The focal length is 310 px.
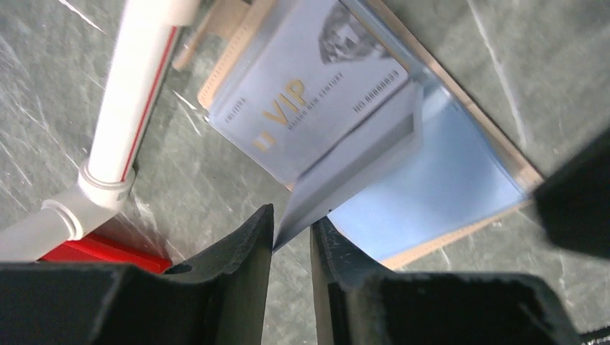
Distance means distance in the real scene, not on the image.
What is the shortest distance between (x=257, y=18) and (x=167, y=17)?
0.135 ft

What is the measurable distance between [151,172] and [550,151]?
0.793 feet

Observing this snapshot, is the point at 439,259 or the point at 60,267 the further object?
the point at 439,259

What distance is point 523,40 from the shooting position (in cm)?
12.2

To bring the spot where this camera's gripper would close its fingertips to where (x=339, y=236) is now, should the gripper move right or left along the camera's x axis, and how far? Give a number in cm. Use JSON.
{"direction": "right", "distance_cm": 1.8}

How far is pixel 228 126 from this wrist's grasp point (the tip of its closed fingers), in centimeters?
5.8

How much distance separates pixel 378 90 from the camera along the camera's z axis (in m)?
0.14

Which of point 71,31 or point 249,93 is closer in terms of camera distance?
point 249,93

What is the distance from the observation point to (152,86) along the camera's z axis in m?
0.17

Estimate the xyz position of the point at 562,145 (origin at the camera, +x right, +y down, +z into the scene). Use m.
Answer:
(0.114, -0.013, 0.136)

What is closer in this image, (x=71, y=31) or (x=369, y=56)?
(x=369, y=56)

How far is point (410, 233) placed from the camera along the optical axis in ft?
0.57

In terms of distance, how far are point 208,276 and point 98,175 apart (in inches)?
7.03

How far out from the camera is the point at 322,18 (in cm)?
12.6

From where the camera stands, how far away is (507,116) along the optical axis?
137mm

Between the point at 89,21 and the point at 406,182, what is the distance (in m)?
0.20

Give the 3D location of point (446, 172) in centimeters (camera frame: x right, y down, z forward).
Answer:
(6.9, -0.1, 15.0)

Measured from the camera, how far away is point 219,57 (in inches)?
6.57

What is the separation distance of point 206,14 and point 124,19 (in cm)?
3.8

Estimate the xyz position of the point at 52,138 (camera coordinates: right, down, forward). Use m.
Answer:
(-0.201, -0.029, 0.245)

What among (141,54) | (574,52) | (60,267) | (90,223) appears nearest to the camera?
(60,267)

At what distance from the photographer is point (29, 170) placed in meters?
0.28

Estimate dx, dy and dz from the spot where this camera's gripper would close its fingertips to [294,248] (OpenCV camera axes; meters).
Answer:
(-0.001, 0.035, 0.070)

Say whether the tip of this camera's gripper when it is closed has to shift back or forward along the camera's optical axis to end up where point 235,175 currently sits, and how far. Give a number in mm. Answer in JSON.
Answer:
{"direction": "forward", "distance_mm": 55}

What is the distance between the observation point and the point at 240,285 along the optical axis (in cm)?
8.1

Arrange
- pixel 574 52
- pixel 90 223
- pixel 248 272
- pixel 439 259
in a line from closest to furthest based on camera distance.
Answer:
pixel 248 272
pixel 574 52
pixel 439 259
pixel 90 223

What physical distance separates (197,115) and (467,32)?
0.489 ft
